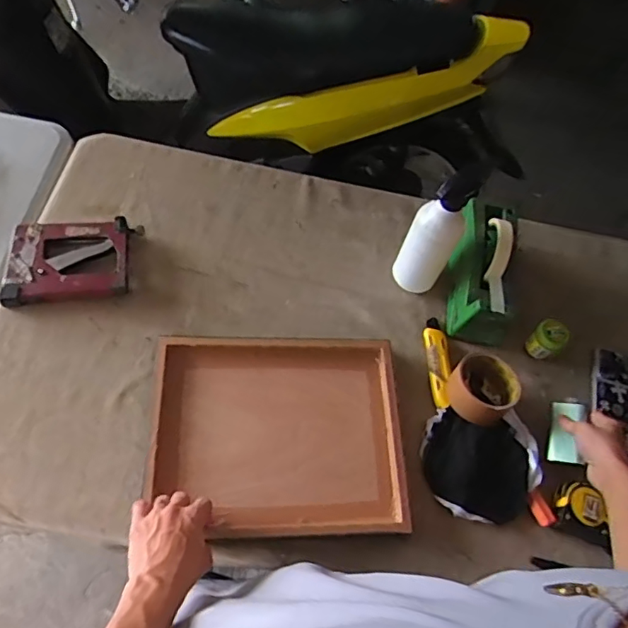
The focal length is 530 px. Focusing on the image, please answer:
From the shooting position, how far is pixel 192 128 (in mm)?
1441

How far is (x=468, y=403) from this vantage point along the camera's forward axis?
69.9 cm

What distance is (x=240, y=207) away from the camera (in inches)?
34.32

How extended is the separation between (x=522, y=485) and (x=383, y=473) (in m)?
0.18

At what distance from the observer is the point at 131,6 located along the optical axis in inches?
39.49

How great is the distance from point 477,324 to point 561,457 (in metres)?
0.21

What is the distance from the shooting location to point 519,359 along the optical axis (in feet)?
2.60

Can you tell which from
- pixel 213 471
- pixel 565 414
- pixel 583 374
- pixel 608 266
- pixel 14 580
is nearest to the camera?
pixel 213 471

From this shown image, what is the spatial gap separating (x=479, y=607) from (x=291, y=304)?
588mm

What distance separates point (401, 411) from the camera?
76.9cm

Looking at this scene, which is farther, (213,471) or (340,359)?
(340,359)

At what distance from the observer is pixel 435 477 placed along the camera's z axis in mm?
685

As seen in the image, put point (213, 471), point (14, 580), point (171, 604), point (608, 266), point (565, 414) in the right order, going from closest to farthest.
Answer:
point (171, 604), point (213, 471), point (565, 414), point (608, 266), point (14, 580)

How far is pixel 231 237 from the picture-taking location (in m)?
0.84

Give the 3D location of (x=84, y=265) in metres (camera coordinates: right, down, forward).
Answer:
(-0.331, -0.070, 0.766)

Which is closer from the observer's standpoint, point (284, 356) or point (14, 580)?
point (284, 356)

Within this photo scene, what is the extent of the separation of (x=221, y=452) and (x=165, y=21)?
42.04 inches

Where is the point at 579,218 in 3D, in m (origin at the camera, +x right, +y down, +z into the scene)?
(0.959, -0.343, 1.914)

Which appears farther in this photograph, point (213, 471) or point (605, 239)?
point (605, 239)

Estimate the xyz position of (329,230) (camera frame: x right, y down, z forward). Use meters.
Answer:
(0.026, -0.137, 0.865)

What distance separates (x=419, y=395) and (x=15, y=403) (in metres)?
0.54

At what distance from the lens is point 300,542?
636mm

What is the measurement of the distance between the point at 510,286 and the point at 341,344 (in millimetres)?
325
